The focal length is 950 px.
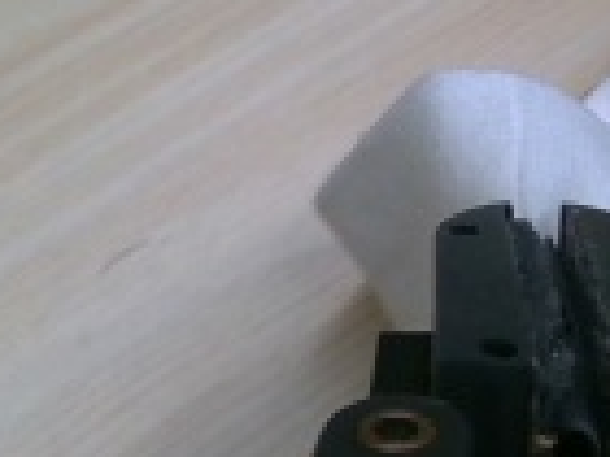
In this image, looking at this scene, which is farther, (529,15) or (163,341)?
(529,15)

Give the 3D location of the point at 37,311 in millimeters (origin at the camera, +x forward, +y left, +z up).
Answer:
(159, 42, -13)

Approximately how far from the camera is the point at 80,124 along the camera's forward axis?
0.18 m

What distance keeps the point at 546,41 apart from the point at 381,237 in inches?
3.22

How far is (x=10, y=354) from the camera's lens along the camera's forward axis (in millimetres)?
155

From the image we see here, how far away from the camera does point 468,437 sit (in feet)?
0.23

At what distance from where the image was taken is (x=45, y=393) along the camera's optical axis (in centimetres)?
15.2

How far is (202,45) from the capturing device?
0.19m

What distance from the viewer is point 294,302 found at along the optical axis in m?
0.16

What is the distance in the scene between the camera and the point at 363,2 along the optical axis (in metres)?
0.20

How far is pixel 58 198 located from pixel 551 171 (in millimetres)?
91

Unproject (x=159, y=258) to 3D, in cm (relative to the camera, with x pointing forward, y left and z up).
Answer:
(16.4, 2.4, -0.5)

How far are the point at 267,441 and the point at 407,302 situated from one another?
3.4 cm

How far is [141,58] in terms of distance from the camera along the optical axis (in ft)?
0.61

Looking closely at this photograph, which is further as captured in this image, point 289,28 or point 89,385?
point 289,28

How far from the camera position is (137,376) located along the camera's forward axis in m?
0.15

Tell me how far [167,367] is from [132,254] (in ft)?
0.07

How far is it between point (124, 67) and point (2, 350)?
5.8 cm

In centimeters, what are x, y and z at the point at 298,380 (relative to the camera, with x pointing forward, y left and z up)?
(15.4, 0.1, -2.4)
